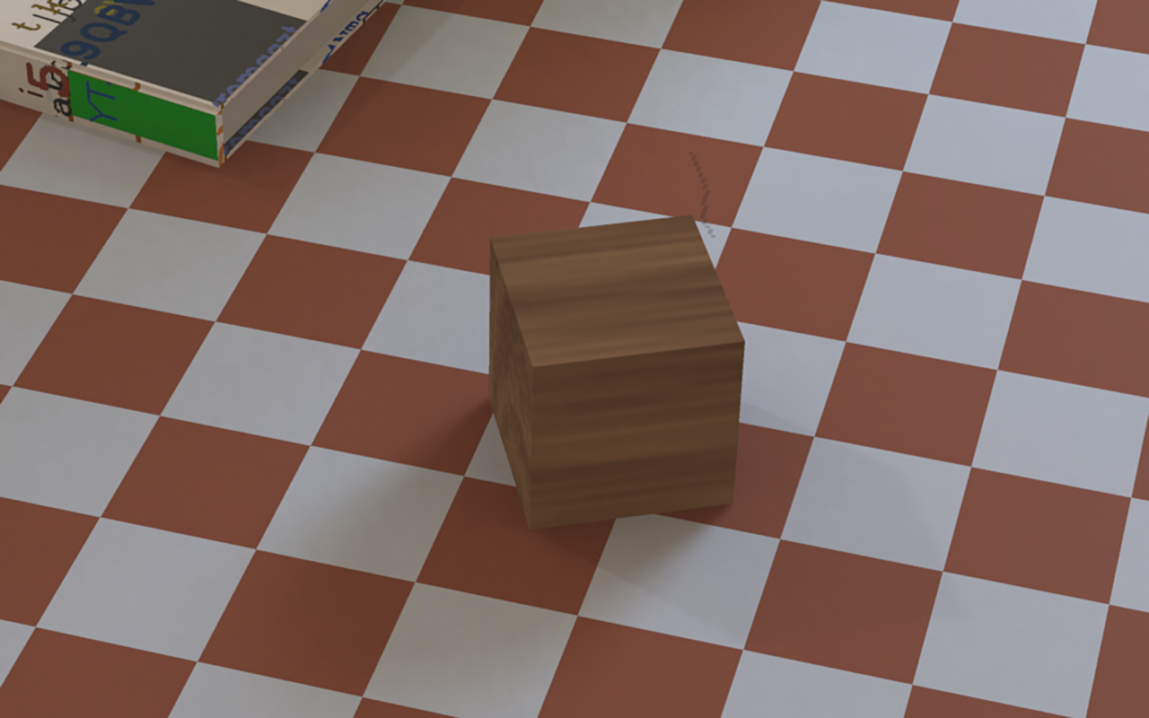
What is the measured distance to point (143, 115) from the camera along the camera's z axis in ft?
1.775

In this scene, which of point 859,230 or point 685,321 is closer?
point 685,321

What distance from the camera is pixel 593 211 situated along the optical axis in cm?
53.3

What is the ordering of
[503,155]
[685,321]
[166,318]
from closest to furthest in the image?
1. [685,321]
2. [166,318]
3. [503,155]

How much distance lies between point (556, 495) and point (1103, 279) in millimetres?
110

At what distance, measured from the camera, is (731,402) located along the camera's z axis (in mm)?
464

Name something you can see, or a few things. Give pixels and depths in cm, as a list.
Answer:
- block [614,371]: 45.5 cm

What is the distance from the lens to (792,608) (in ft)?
1.506

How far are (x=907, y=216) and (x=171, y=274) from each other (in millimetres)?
123

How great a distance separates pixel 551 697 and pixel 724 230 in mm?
114

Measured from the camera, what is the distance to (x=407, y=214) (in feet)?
1.743

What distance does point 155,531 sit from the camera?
0.469 m

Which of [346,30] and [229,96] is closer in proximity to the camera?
[229,96]

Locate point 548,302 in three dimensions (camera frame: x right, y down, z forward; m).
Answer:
(-0.004, -0.008, 0.463)

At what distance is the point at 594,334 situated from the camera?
1.500ft

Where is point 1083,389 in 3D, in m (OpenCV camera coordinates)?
(0.080, 0.005, 0.499)

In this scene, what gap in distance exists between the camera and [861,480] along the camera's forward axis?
1.579 feet

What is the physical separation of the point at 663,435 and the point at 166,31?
5.44 inches
